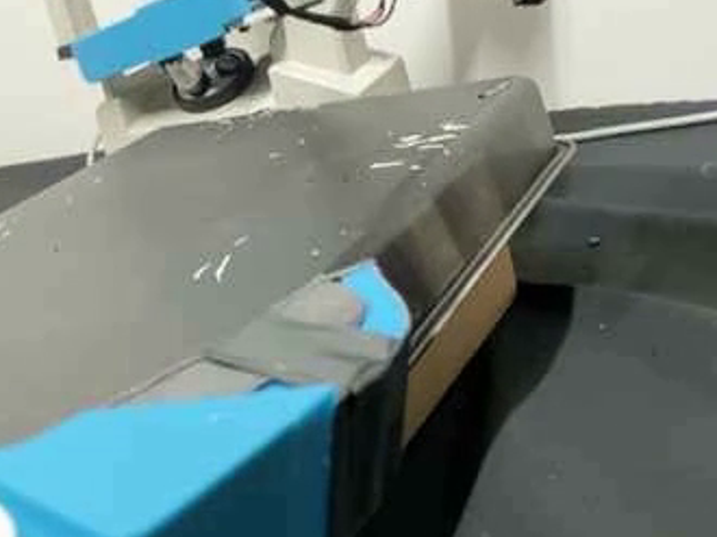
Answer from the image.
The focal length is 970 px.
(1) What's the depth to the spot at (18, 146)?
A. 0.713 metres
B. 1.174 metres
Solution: B. 1.174 metres
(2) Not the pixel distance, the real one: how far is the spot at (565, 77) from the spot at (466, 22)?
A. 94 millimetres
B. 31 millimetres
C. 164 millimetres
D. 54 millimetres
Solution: A. 94 millimetres
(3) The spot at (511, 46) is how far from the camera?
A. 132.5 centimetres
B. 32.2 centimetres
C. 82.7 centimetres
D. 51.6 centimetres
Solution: C. 82.7 centimetres
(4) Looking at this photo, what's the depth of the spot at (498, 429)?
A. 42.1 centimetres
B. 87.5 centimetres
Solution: A. 42.1 centimetres
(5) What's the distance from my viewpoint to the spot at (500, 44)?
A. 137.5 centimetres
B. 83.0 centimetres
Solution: B. 83.0 centimetres
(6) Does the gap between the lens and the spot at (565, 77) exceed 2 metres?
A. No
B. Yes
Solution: A. No
